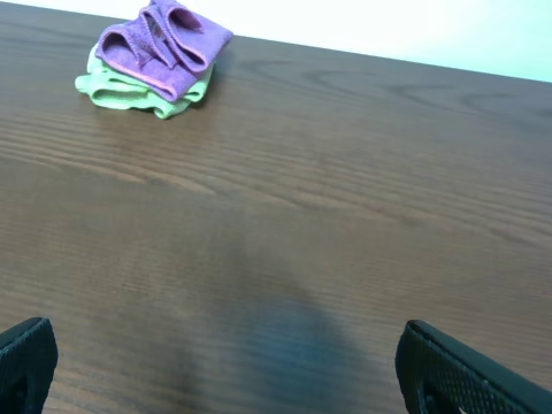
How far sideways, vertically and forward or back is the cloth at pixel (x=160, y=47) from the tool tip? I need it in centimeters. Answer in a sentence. For the jaws to reach the cloth at pixel (x=160, y=47), they need to travel 6.3 cm left, 5.2 cm up and 33.2 cm forward.
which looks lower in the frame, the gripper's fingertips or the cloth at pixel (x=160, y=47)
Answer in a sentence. The gripper's fingertips are lower in the frame.
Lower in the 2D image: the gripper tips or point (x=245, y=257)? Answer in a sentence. In the 2D image, the gripper tips appear lower than point (x=245, y=257).
